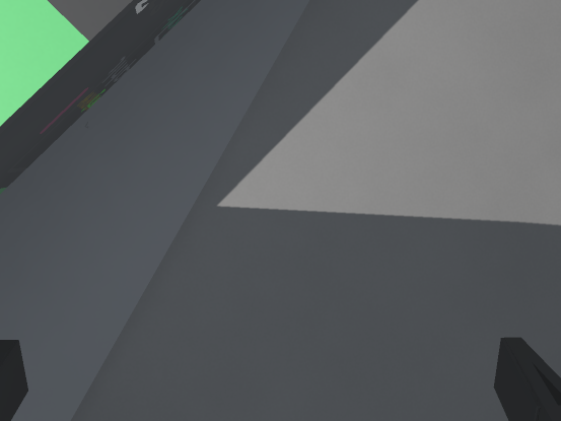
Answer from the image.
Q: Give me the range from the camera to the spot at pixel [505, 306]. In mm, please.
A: 198
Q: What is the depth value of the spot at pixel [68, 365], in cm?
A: 17.6
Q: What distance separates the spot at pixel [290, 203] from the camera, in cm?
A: 18.4
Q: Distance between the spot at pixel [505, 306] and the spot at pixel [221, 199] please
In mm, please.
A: 96
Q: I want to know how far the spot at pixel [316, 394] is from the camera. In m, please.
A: 0.190
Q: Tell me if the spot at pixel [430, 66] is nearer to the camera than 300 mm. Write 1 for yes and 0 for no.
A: 1
